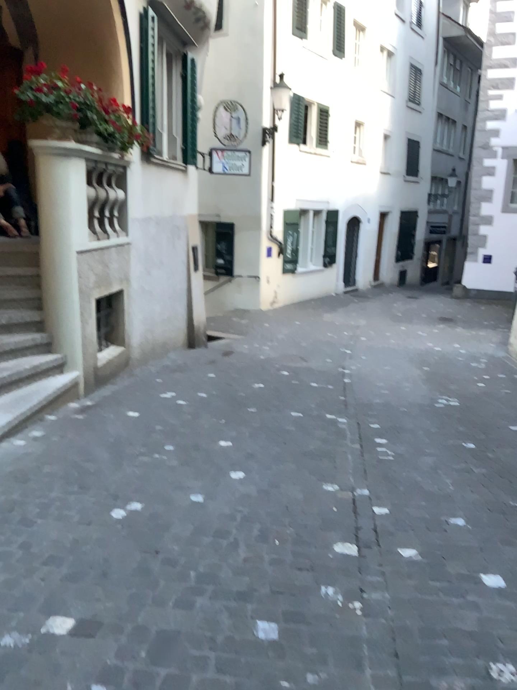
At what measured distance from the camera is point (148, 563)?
8.23ft

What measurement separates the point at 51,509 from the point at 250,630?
1.37 m

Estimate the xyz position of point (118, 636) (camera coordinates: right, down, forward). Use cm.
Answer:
(-48, 104, 200)

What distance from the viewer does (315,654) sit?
6.54 ft

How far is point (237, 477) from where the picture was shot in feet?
12.0

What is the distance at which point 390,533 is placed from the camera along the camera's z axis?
299 centimetres

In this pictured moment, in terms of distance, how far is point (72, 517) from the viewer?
2891 millimetres

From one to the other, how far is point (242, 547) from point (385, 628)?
80 cm

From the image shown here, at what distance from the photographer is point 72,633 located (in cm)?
200

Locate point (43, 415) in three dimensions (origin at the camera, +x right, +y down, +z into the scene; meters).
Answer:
(-1.73, 0.63, 4.65)

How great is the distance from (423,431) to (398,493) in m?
1.46

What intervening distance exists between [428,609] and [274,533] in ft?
2.82

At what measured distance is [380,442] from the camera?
4602 millimetres

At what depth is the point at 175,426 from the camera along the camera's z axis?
4.64 meters

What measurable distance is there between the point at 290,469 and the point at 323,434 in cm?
95

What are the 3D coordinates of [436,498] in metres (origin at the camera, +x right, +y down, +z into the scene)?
(1.08, 0.98, 3.49)

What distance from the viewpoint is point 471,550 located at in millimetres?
2830
